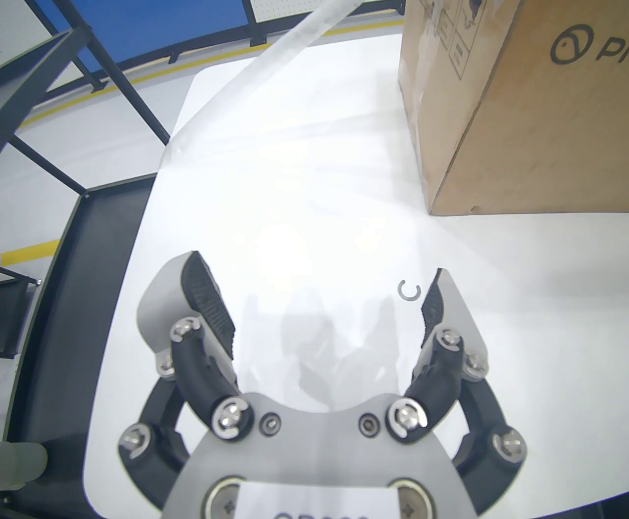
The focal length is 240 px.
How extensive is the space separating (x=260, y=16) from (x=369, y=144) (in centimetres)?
224.8

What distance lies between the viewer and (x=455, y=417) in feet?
0.501

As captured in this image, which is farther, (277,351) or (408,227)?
(408,227)

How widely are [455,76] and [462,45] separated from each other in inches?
0.70

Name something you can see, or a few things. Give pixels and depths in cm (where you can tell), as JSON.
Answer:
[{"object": "small metal C-shaped ring", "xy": [409, 289]}, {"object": "box", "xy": [515, 107], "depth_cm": 12.2}]

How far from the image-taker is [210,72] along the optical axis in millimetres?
388

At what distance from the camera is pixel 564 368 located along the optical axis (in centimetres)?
15.5

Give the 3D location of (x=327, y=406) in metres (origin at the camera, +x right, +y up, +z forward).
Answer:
(0.005, -0.106, 0.166)

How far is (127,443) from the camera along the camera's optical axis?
0.204 ft

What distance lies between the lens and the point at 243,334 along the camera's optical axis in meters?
0.195

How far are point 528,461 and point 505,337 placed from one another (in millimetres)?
81

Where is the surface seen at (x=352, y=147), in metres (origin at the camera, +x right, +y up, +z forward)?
(0.037, 0.131, 0.271)

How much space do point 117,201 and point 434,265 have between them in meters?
0.825

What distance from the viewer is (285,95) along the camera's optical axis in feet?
1.087

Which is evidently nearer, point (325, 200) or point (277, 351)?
point (277, 351)

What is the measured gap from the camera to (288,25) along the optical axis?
171.2cm

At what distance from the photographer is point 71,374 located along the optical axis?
43.7cm

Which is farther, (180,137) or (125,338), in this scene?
(180,137)
